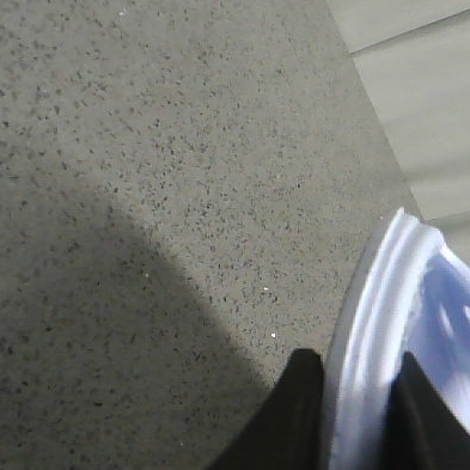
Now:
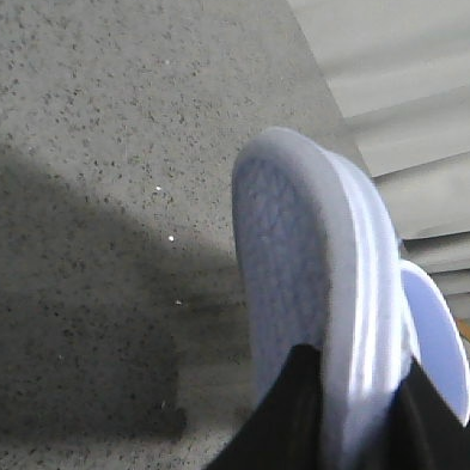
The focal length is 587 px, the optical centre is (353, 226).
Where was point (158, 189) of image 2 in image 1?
[265, 289]
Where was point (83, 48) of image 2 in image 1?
[215, 168]
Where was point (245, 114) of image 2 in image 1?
[339, 220]
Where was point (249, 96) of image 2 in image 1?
[343, 204]
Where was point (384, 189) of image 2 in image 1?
hidden
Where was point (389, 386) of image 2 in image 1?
moved
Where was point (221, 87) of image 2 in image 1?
[321, 197]
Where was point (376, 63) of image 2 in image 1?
[457, 172]
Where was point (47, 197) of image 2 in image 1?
[180, 297]
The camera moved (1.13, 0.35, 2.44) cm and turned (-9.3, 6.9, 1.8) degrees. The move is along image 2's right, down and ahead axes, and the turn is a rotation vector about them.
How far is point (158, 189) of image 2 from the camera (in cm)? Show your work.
Match in image 1: (265, 289)
Lens distortion: small
Corrected for the turn = (265, 289) rotated by (9.3, -6.9, -1.8) degrees = (192, 198)
Disparity in x = 192 - 158 = 34 px
Pixels from centre = 192 - 353 = -161 px
Depth = (focal length · move right - pixels from centre · move ahead) / disparity = (587 · 1.13 - (-161) · 2.44) / 34 = (663.31 - (-392.84)) / 34 = 1056.15 / 34 = 31.1 cm
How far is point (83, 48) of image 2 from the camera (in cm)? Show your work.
Match in image 1: (215, 168)
Lens distortion: small
Corrected for the turn = (215, 168) rotated by (9.3, -6.9, -1.8) degrees = (129, 71)
Disparity in x = 129 - 83 = 46 px
Pixels from centre = 129 - 353 = -224 px
Depth = (focal length · move right - pixels from centre · move ahead) / disparity = (587 · 1.13 - (-224) · 2.44) / 46 = (663.31 - (-546.56)) / 46 = 1209.87 / 46 = 26.3 cm
